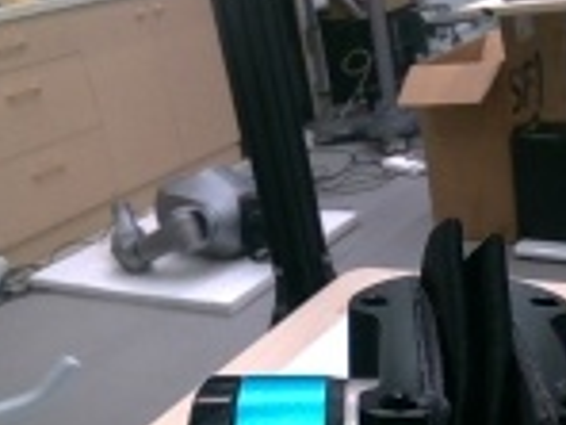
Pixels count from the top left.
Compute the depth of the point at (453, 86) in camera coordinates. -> Close to 223.9 centimeters.
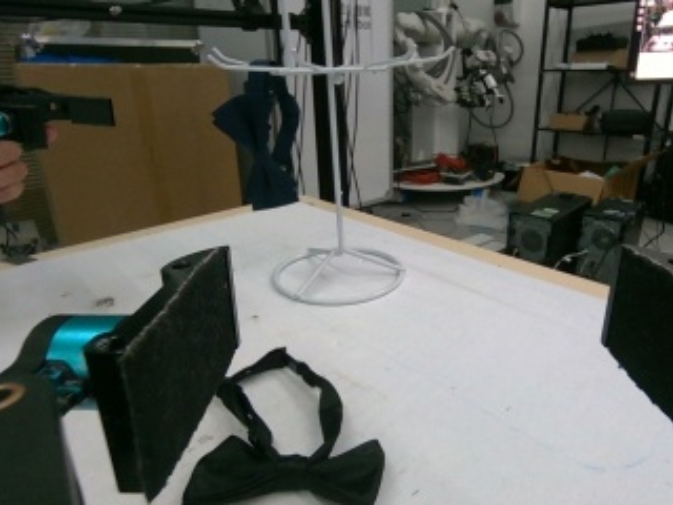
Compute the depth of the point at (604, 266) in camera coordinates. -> Close to 155.2 centimeters.
